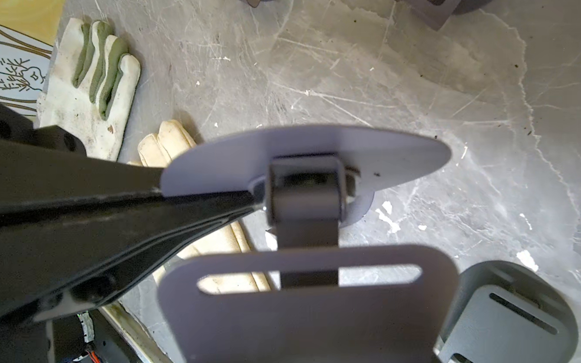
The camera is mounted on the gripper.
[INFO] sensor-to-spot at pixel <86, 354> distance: 408 millimetres
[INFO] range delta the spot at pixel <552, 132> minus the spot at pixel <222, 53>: -124 millimetres
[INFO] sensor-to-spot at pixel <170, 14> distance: 347 millimetres
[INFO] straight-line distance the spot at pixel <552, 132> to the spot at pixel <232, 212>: 220 millimetres
